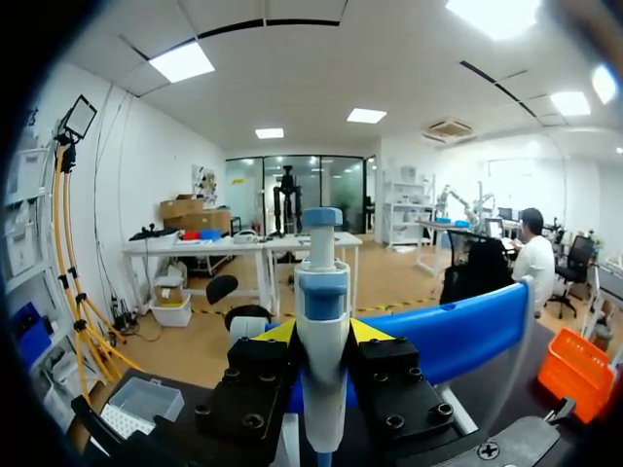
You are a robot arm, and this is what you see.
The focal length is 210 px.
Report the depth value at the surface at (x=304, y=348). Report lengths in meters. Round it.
0.1 metres
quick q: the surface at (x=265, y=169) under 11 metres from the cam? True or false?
True
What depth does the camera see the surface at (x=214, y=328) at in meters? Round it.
1.6 metres
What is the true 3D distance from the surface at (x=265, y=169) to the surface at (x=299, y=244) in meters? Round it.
4.5 metres
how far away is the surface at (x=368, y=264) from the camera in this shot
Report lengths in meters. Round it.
3.4 metres
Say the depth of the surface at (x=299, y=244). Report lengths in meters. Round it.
1.6 metres
